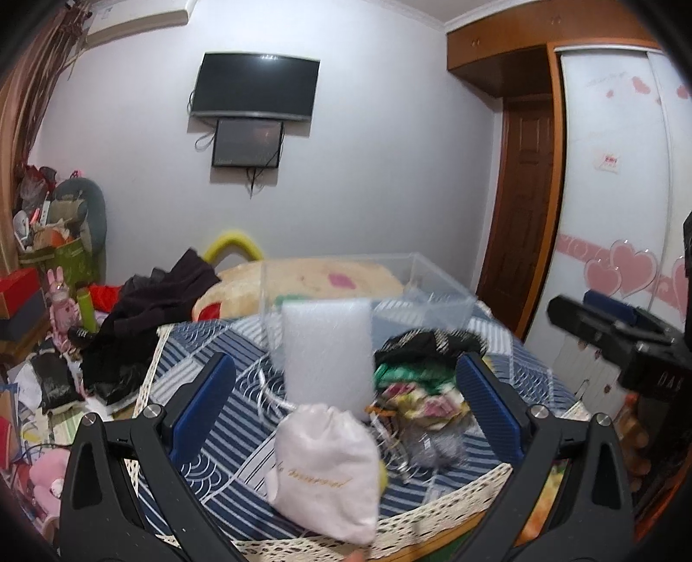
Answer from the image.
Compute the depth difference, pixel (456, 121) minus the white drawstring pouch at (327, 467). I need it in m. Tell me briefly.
1.572 meters behind.
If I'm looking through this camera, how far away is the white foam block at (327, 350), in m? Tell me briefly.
Around 0.211 meters.
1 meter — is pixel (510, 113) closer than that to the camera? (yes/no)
No.
